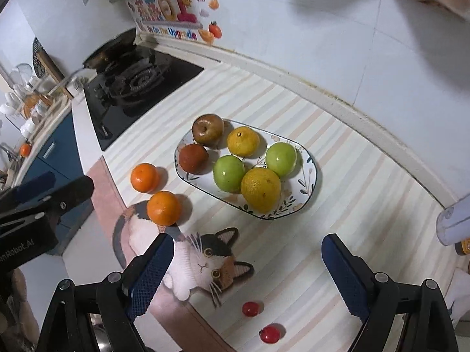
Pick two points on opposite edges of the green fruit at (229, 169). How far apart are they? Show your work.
Actual span ≈ 6.0 cm
Endpoints: (222, 190), (234, 156)
Span in pixels = √((234 - 222)² + (190 - 156)²) = 36 px
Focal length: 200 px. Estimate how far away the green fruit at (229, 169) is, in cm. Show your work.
Distance = focal length × actual span / span in pixels = 200 × 6.0 / 36 = 33.3 cm
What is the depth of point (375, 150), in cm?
36.4
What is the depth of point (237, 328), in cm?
26.1
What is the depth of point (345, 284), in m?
0.076
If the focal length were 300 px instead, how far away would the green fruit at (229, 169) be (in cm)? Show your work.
Distance = focal length × actual span / span in pixels = 300 × 6.0 / 36 = 50.0 cm
